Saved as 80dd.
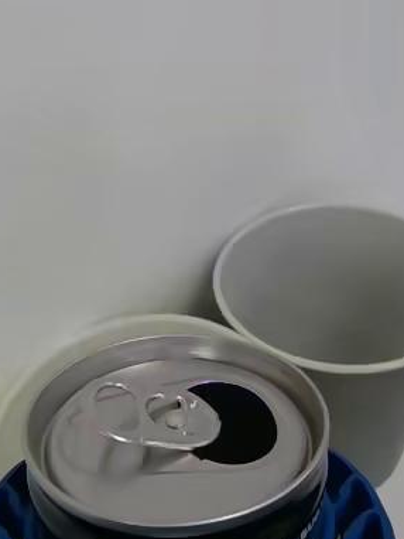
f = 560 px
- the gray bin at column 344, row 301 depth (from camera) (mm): 582
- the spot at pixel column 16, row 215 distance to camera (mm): 351
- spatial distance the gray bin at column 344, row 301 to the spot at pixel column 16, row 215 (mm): 359
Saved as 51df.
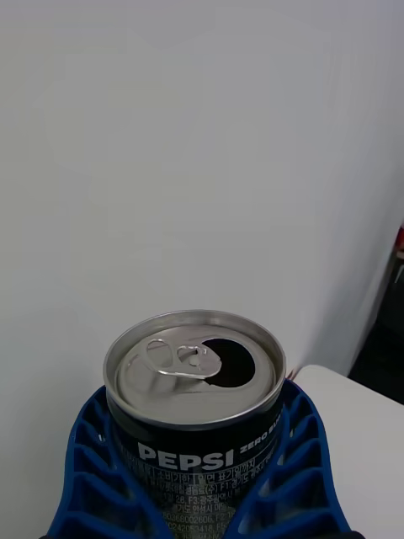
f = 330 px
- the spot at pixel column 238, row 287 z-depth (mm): 331
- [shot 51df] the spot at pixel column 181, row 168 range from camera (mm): 212
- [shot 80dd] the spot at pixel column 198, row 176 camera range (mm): 452
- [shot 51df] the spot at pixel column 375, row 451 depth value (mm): 544
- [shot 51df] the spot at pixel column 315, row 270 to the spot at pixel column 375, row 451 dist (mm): 321
